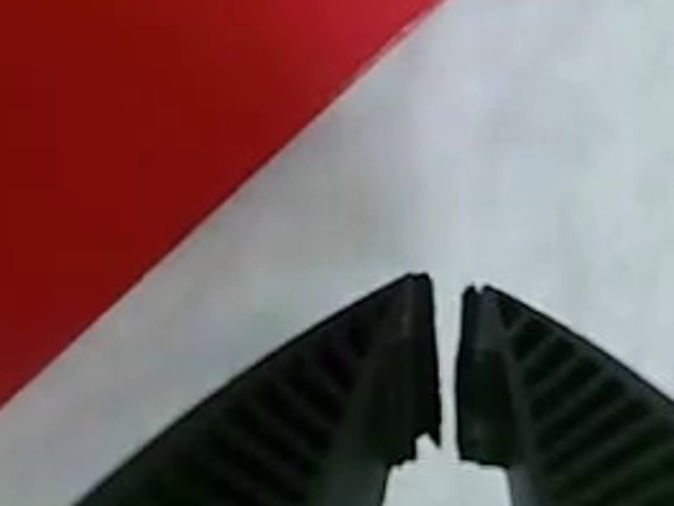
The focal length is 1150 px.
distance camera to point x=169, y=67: 12.8 centimetres
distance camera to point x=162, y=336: 14.1 centimetres
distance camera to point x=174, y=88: 12.9 centimetres
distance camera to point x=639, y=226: 14.1 centimetres
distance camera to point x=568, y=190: 14.0 centimetres
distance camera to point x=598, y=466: 9.8 centimetres
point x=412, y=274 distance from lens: 12.9 centimetres
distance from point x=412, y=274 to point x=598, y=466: 3.8 centimetres
